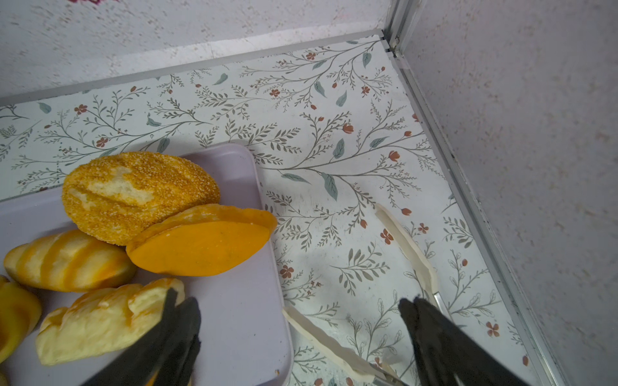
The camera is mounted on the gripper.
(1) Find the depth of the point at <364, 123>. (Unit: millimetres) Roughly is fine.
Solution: About 320 mm.
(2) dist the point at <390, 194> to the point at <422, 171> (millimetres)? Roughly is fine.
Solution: About 57 mm.
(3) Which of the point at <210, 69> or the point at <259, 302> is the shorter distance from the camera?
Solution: The point at <259, 302>.
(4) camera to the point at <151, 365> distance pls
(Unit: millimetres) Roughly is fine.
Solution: About 68 mm.
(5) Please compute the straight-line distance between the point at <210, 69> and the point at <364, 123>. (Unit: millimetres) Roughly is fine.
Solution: About 266 mm.
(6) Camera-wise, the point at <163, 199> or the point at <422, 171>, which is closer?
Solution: The point at <163, 199>.
